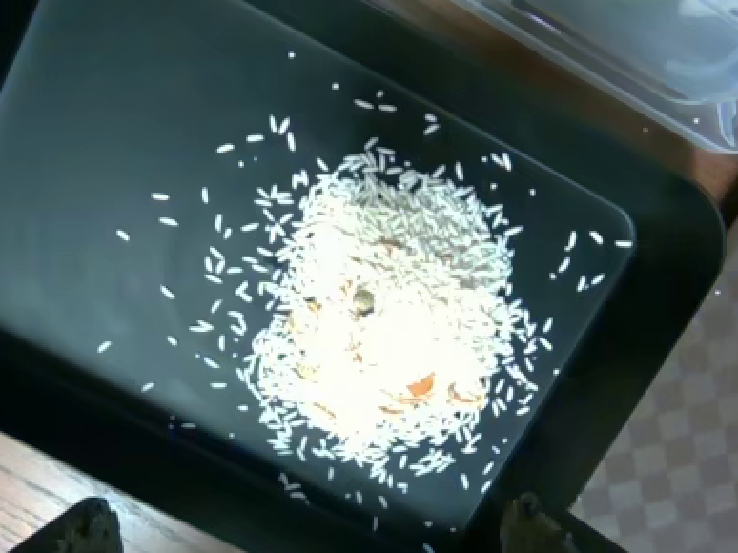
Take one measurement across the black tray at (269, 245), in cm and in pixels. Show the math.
Actual size ≈ 18.8 cm
Opposite edges: (143, 498), (384, 15)
Apparent size = sqrt((384 - 143)^2 + (498 - 15)^2) = 540 px
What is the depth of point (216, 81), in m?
0.236
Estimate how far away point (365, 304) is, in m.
0.245
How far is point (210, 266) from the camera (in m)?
0.247
